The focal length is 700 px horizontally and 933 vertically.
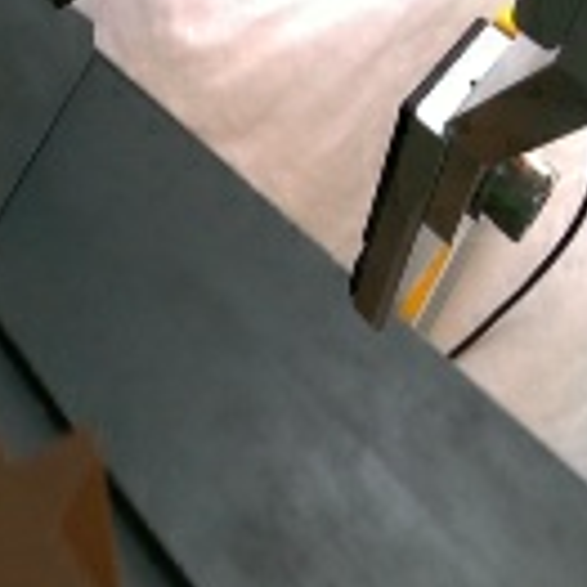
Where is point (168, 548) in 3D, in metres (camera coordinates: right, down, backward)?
(-0.066, 0.101, -0.369)

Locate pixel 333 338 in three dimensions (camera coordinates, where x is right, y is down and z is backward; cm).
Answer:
(2.4, 2.1, -46.0)

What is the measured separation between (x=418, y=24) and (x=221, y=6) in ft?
0.61

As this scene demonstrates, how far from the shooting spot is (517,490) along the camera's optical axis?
0.42 m

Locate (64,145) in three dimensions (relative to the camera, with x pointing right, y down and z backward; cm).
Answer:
(-17.7, -8.6, -52.5)

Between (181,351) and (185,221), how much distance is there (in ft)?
0.29

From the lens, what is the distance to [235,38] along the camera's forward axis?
2.142 feet

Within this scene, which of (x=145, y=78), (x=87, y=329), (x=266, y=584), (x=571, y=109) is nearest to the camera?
(x=571, y=109)

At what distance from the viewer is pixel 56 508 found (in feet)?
0.46

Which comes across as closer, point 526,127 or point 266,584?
point 526,127

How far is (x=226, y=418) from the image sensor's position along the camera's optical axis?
416mm

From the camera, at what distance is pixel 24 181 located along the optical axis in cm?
50.0

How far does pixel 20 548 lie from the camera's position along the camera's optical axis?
135 millimetres

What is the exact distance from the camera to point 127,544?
1.217 feet

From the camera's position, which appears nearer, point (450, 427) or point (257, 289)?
point (450, 427)

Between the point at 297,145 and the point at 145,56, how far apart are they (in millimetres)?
183

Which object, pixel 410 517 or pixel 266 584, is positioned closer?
pixel 266 584

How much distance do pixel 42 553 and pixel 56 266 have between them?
34.9cm

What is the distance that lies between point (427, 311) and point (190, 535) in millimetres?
268

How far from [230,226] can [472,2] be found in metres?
0.25

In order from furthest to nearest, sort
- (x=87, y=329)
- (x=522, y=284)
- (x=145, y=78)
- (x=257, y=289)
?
(x=145, y=78), (x=522, y=284), (x=257, y=289), (x=87, y=329)

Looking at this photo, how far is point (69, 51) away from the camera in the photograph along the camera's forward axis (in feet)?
1.85

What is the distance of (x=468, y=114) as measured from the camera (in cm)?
10.9
